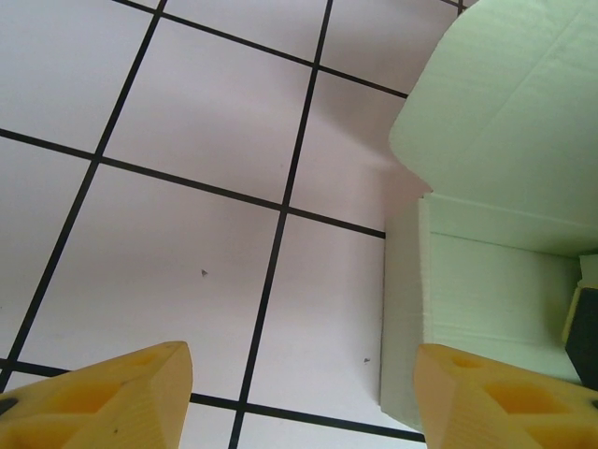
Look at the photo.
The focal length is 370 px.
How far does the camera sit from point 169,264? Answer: Estimated at 18.1 centimeters.
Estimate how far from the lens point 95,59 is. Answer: Depth: 20.2 centimeters.
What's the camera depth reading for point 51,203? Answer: The camera is 17.6 centimeters from point 51,203.
